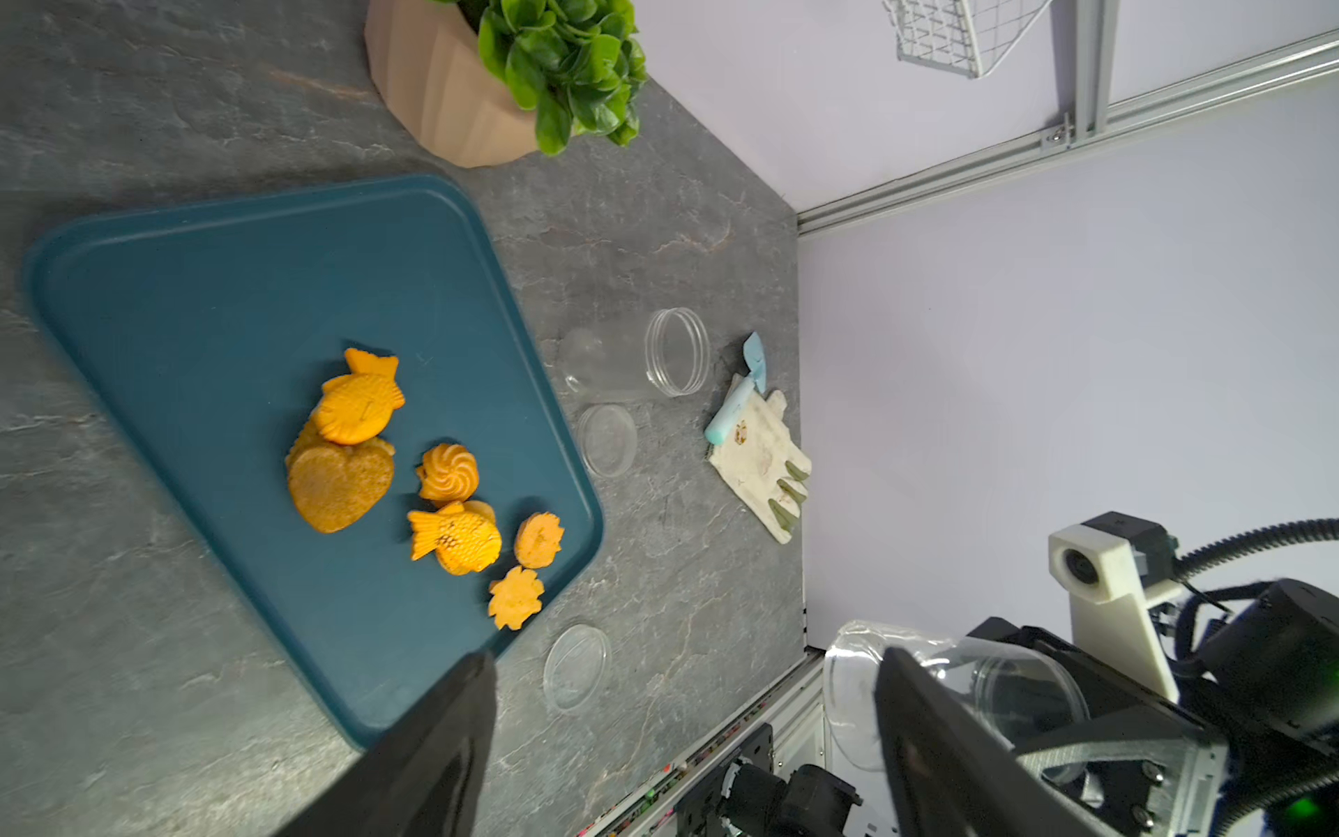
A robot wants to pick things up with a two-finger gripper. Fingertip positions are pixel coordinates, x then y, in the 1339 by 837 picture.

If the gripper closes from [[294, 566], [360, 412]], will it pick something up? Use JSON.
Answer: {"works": false, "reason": "finger_hits_object"}

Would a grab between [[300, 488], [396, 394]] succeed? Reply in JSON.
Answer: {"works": false, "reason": "finger_hits_object"}

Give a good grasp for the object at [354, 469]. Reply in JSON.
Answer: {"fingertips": [[282, 412], [410, 459]]}

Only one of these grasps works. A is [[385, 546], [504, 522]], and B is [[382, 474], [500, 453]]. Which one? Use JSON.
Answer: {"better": "A", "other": "slips"}

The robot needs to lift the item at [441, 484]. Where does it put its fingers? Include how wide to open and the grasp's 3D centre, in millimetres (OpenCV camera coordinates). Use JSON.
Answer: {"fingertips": [[385, 515], [501, 497]], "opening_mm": 78, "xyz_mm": [-154, 59, 319]}

